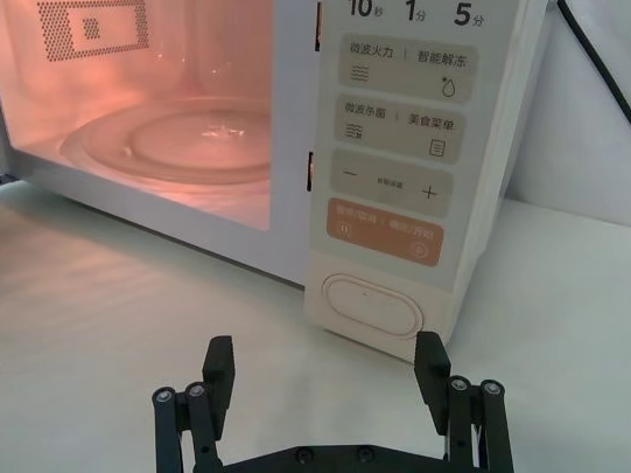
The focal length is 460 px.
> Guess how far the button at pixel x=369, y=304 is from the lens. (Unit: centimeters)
24.9
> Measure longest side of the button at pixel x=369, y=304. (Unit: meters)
0.057
